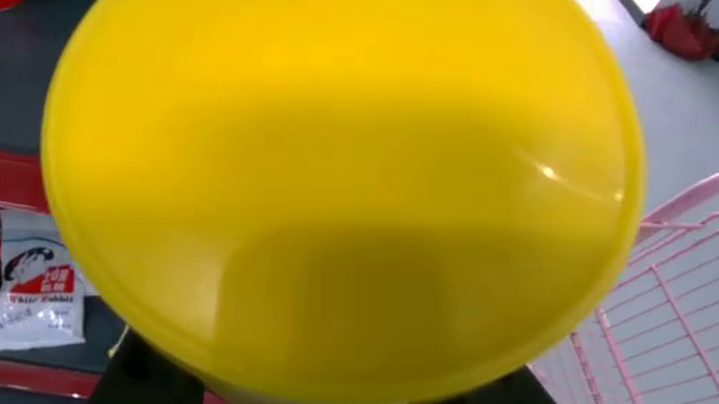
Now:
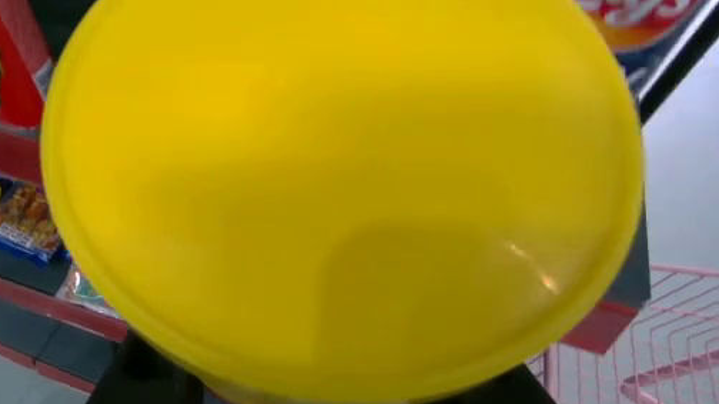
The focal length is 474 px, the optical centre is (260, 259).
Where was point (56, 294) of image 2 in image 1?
out of view
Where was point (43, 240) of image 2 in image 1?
out of view
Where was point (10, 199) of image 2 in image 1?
out of view
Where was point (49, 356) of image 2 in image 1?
out of view
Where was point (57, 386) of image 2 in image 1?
out of view
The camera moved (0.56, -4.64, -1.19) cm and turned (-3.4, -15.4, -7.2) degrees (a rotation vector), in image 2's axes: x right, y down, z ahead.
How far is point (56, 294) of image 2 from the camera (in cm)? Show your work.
Same point in image 1: out of view, so can't triangulate
Depth ≈ 77.8 cm
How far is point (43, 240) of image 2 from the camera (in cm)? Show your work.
Same point in image 1: out of view, so can't triangulate
Depth ≈ 80.2 cm
